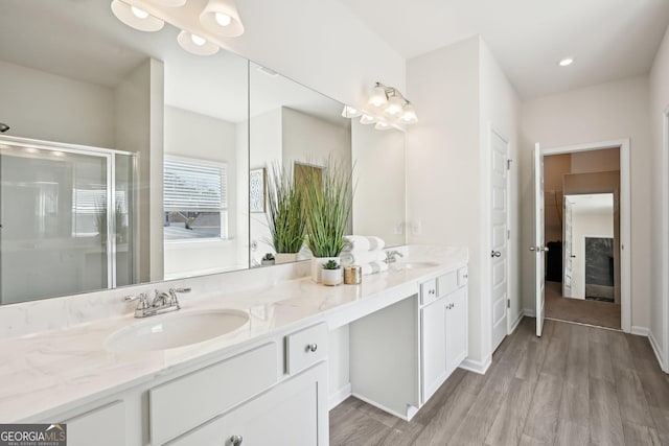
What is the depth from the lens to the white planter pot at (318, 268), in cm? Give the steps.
Edges: (311, 260), (340, 260)
Actual size across the view ≈ 17.1 cm
Size in the image = 340 - 311 = 29 px
Focal length ≈ 310 px
Depth = focal length × actual size / size in the image = 310 × 17.1 / 29 = 182.8 cm
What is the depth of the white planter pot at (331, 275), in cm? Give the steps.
Edges: (321, 276), (342, 276)
Actual size across the view ≈ 11.9 cm
Size in the image = 342 - 321 = 21 px
Depth = focal length × actual size / size in the image = 310 × 11.9 / 21 = 175.7 cm
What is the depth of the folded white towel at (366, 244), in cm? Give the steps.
Edges: (343, 243), (384, 243)
Actual size across the view ≈ 27.5 cm
Size in the image = 384 - 343 = 41 px
Depth = focal length × actual size / size in the image = 310 × 27.5 / 41 = 207.9 cm
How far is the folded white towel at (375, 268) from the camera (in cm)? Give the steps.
Edges: (362, 270), (387, 265)
Actual size across the view ≈ 17.5 cm
Size in the image = √((387 - 362)² + (270 - 265)²) = 25 px
Depth = focal length × actual size / size in the image = 310 × 17.5 / 25 = 217.0 cm
